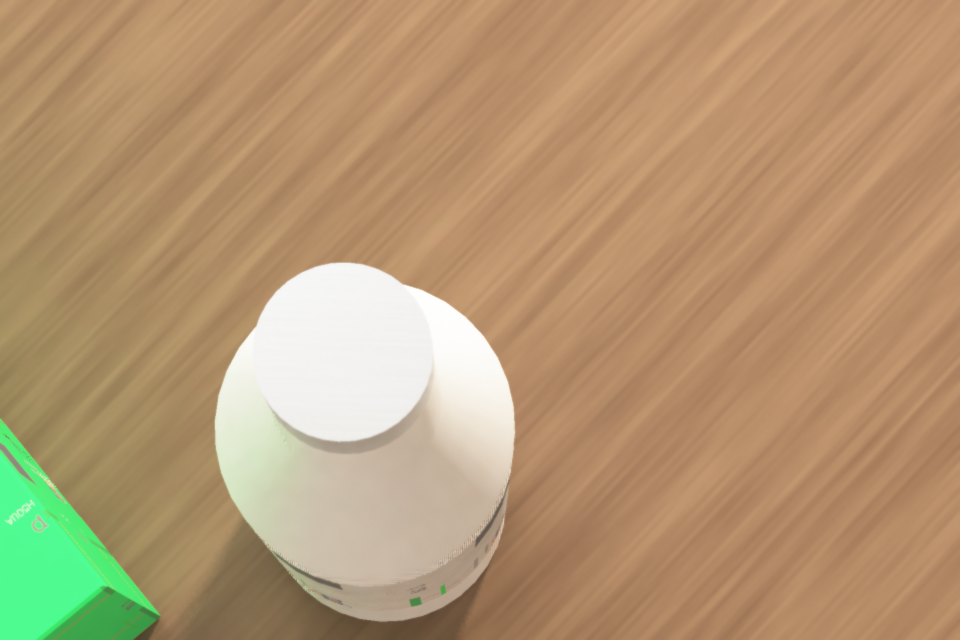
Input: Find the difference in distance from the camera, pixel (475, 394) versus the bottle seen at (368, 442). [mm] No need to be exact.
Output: ~68 mm.
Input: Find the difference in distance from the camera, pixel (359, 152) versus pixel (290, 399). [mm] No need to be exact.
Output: ~245 mm.
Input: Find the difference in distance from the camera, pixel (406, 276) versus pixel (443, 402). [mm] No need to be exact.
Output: ~184 mm.
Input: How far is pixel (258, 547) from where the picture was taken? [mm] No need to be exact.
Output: ~668 mm.
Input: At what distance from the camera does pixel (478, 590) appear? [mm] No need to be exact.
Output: ~667 mm.
